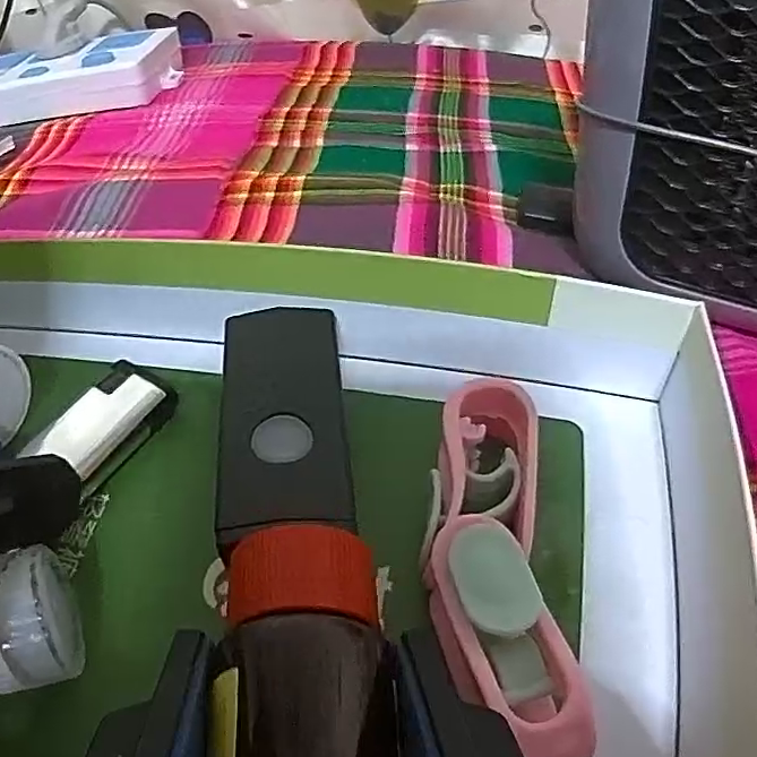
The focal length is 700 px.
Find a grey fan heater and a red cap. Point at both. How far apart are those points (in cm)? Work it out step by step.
Grey fan heater: at (743, 20), depth ≈ 11.6 cm
Red cap: at (285, 567), depth ≈ 10.8 cm
Difference in the image plane ≈ 16.7 cm
Depth difference = 11.6 - 10.8 = 0.8 cm
Total distance = sqrt(difference in the image plane^2 + depth difference^2) = sqrt(16.7^2 + 0.8^2) = 16.7 cm
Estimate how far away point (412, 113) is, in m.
0.298
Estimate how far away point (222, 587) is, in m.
0.147
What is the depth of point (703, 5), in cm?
11.9
